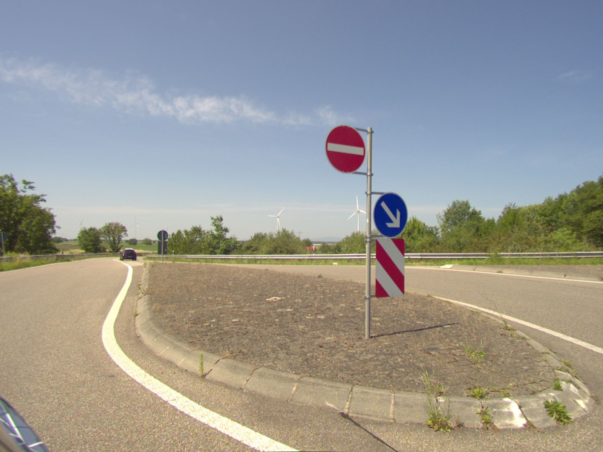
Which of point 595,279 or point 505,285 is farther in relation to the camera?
point 595,279

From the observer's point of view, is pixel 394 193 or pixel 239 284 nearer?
pixel 394 193

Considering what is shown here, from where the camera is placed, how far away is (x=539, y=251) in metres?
22.6

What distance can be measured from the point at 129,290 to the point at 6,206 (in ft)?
93.1

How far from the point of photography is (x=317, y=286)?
9206 mm

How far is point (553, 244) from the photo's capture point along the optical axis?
23.8 meters

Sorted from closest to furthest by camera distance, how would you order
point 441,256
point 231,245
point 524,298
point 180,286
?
point 524,298, point 180,286, point 441,256, point 231,245

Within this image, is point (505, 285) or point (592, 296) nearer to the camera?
point (592, 296)

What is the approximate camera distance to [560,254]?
20.2 metres

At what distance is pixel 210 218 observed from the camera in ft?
147

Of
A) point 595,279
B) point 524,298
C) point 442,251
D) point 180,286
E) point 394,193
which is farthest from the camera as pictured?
point 442,251

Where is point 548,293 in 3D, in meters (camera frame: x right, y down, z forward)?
(5.78, 1.53, 8.77)

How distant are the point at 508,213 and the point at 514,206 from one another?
1650 mm

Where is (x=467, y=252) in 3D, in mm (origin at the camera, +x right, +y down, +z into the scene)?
(10739, 1668, 24237)

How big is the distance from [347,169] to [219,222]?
41.6 meters

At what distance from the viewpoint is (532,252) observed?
2271cm

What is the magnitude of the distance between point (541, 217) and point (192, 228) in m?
64.8

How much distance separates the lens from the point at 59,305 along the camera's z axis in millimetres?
8175

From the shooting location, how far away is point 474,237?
27.2 m

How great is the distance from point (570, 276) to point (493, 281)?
2.60 metres

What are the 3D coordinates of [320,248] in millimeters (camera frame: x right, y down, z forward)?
(3015, 3399, 59477)

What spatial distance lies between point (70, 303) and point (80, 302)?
217 mm

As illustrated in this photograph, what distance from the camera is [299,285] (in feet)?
30.4
